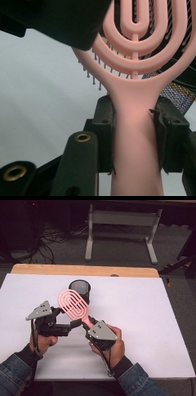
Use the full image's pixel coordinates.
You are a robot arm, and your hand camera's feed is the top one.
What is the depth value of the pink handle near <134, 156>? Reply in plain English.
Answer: Measured from the camera, the pink handle near <134, 156> is 0.076 metres away.
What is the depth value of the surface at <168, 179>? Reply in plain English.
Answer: Measured from the camera, the surface at <168, 179> is 0.205 metres away.
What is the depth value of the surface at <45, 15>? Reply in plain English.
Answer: Measured from the camera, the surface at <45, 15> is 0.050 metres away.
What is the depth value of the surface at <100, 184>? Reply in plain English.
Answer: Measured from the camera, the surface at <100, 184> is 0.184 metres away.
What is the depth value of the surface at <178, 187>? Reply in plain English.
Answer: Measured from the camera, the surface at <178, 187> is 0.199 metres away.
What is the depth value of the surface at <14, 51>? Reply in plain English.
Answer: Measured from the camera, the surface at <14, 51> is 0.355 metres away.
